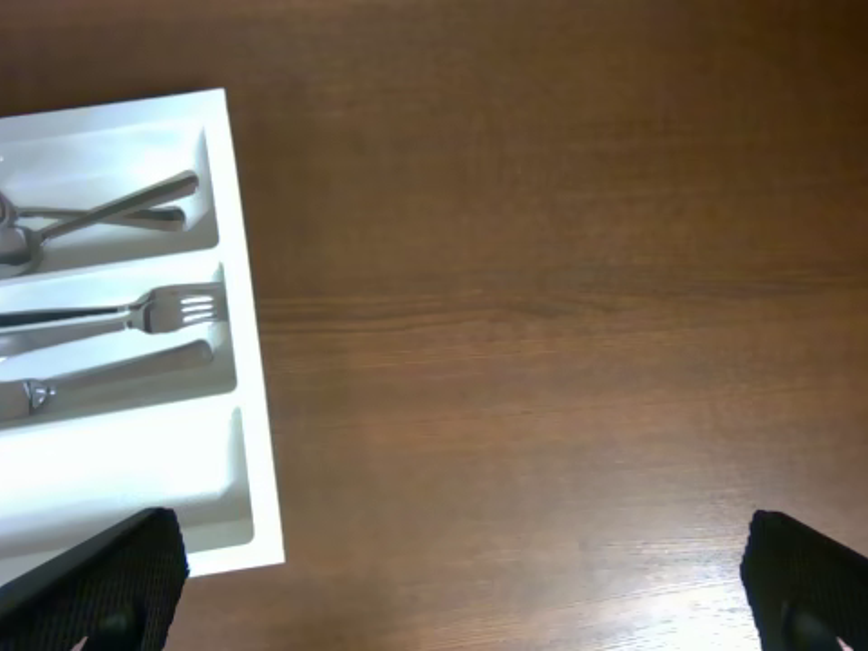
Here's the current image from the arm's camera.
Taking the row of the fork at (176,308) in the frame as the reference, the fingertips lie below it.
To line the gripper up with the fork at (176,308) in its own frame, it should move 0.215 meters left and 0.102 meters down.
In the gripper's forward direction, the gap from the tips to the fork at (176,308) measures 0.334 meters.
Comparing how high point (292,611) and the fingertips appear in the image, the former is lower.
